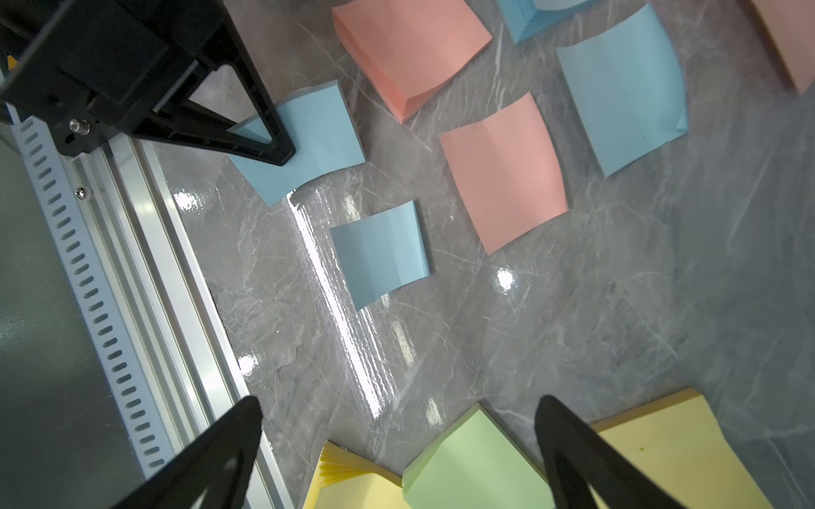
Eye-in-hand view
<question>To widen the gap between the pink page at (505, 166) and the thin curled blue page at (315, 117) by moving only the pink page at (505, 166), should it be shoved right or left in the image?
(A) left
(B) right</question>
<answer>(B)</answer>
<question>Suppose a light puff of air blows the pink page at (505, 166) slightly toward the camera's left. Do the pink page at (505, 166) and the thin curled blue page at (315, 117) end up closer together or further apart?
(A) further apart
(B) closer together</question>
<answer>(B)</answer>
